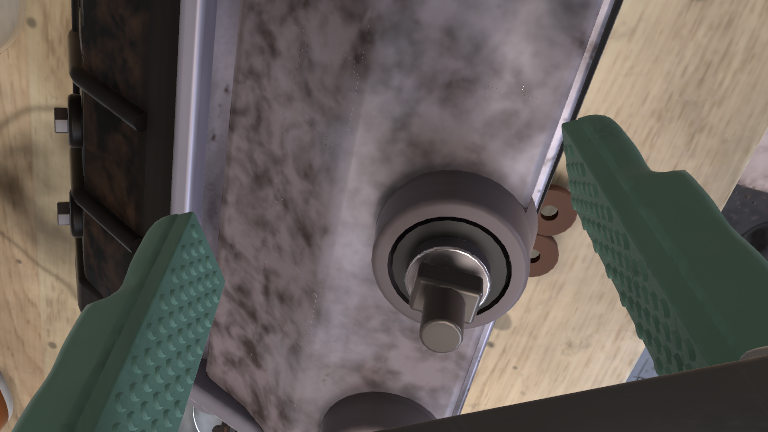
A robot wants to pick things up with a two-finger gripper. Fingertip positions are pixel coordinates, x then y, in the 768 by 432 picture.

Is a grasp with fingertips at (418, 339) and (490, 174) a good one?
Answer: Yes

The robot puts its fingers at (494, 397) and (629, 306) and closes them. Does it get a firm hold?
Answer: No

